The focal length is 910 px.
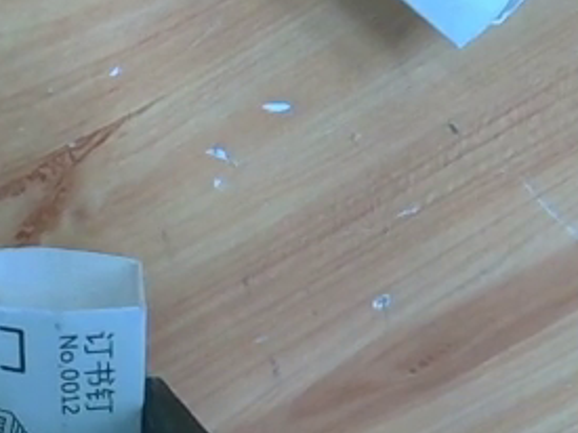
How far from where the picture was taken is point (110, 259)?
130 mm

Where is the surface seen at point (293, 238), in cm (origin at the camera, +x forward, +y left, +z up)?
(15.0, 0.0, -0.4)

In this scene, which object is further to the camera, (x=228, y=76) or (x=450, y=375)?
(x=450, y=375)

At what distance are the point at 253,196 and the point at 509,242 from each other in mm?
46

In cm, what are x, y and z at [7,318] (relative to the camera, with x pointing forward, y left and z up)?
(11.9, 3.8, -1.4)

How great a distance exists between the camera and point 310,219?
149mm

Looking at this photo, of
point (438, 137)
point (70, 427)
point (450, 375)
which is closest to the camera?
point (70, 427)

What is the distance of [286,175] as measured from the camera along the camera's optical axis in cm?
14.5

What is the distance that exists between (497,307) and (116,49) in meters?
0.081

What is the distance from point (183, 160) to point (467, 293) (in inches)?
2.22

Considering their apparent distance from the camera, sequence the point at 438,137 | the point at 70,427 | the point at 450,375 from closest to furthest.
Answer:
the point at 70,427, the point at 438,137, the point at 450,375

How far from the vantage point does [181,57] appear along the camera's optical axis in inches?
5.22

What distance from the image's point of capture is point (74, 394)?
0.126 metres

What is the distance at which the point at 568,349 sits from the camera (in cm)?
17.6

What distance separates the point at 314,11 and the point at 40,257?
0.053 m

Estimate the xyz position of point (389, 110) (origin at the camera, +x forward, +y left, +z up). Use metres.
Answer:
(0.146, -0.014, 0.016)

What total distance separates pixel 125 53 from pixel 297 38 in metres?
0.025

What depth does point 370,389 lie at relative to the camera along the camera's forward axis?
6.55 inches

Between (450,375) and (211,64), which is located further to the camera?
(450,375)

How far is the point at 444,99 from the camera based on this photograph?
14.8cm

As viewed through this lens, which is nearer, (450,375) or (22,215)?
(22,215)

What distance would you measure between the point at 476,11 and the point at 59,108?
2.24 inches

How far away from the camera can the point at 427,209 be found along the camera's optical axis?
0.155 metres
